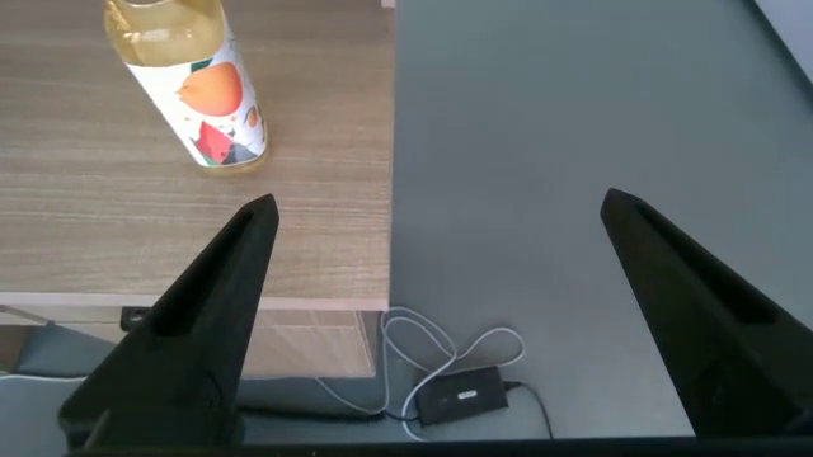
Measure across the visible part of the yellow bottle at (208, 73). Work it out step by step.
True span ≈ 6.1 cm
Edge pixels: (148, 96), (241, 61)
Span in the image = √((241 - 148)² + (96 - 61)²) = 99 px
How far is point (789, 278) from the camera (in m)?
1.168
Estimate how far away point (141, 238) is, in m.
0.325
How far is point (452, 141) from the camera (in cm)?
133.7
